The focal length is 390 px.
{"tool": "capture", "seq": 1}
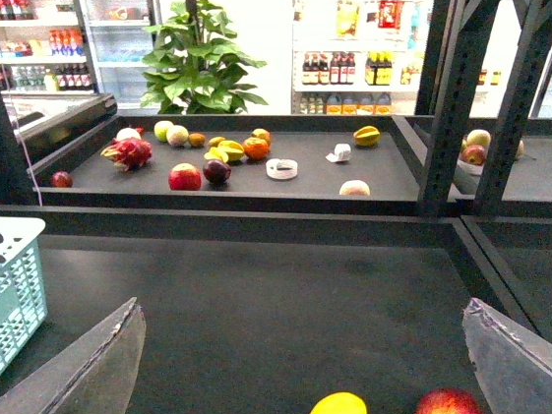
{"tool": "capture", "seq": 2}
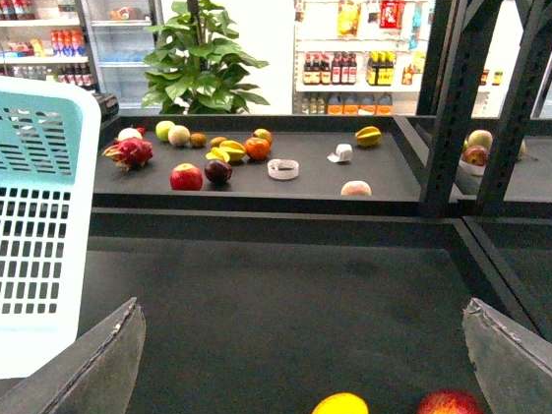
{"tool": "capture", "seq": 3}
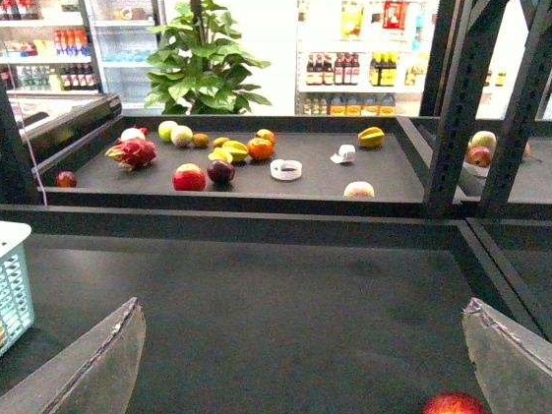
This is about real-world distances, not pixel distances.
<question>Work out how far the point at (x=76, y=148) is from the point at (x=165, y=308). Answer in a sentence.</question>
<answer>The point at (x=165, y=308) lies at a distance from the point at (x=76, y=148) of about 83.8 centimeters.</answer>
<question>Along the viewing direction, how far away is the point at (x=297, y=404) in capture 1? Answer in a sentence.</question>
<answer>The distance between the camera and the point at (x=297, y=404) in capture 1 comes out to 56.2 centimeters.</answer>
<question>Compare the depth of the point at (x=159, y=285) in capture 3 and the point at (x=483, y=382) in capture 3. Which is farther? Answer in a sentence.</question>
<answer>Looking at the point at (x=159, y=285) in capture 3 and the point at (x=483, y=382) in capture 3, the one further back is the point at (x=159, y=285) in capture 3.</answer>
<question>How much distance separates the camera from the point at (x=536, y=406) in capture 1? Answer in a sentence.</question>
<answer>Measured from the camera, the point at (x=536, y=406) in capture 1 is 7.6 centimeters away.</answer>
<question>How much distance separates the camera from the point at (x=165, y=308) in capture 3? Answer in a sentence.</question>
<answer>The distance between the camera and the point at (x=165, y=308) in capture 3 comes out to 73.1 centimeters.</answer>
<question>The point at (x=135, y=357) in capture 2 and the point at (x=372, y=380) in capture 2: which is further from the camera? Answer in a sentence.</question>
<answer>Depth comparison of the point at (x=135, y=357) in capture 2 and the point at (x=372, y=380) in capture 2: the farther is the point at (x=372, y=380) in capture 2.</answer>
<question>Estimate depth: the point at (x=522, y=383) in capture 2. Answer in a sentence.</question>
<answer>Relative to the camera, the point at (x=522, y=383) in capture 2 sits at a depth of 8.0 centimeters.</answer>
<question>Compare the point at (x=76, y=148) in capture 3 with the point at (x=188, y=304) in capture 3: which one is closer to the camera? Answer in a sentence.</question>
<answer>Comparing the point at (x=76, y=148) in capture 3 with the point at (x=188, y=304) in capture 3, the nearer to the camera is the point at (x=188, y=304) in capture 3.</answer>
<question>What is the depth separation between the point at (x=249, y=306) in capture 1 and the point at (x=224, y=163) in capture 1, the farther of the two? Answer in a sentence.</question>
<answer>The depth of the point at (x=224, y=163) in capture 1 exceeds that of the point at (x=249, y=306) in capture 1 by 47.3 centimeters.</answer>
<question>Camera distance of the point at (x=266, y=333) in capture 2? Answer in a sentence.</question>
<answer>Measured from the camera, the point at (x=266, y=333) in capture 2 is 68.0 centimeters away.</answer>
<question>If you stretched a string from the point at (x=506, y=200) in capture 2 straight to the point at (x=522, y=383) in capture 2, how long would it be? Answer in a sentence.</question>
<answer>The direct distance between the point at (x=506, y=200) in capture 2 and the point at (x=522, y=383) in capture 2 works out to 101.9 centimeters.</answer>
